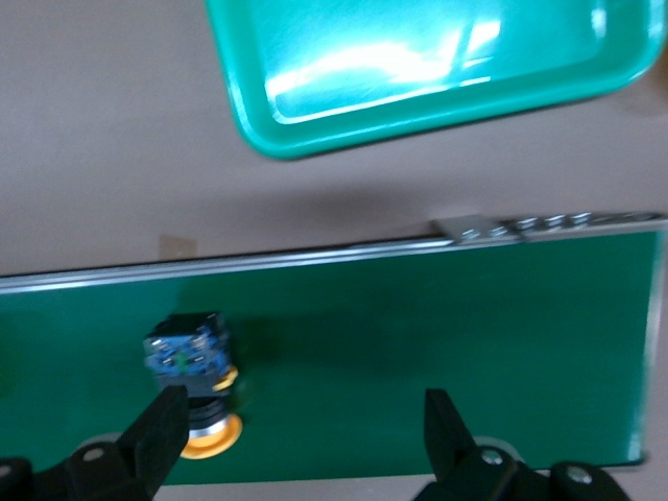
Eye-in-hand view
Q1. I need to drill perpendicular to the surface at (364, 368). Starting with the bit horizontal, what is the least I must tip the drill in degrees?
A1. 89

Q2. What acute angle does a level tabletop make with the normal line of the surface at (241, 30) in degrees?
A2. 31

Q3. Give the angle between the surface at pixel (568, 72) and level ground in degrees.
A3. 56

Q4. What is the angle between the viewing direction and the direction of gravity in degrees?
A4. 16

